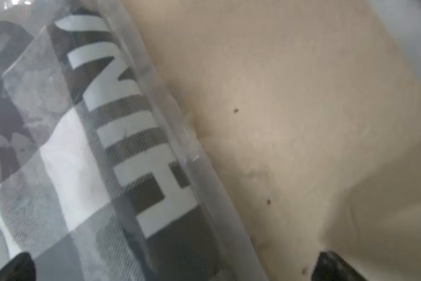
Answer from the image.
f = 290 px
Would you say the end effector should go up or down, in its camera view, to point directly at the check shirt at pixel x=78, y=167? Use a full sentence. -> In the wrist camera image, pointing straight at the check shirt at pixel x=78, y=167 requires the gripper to move up.
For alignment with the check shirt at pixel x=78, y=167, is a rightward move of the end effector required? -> No.
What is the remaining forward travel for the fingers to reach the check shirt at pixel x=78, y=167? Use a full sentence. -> In the gripper's forward direction, the gap from the tips to the check shirt at pixel x=78, y=167 measures 3 centimeters.
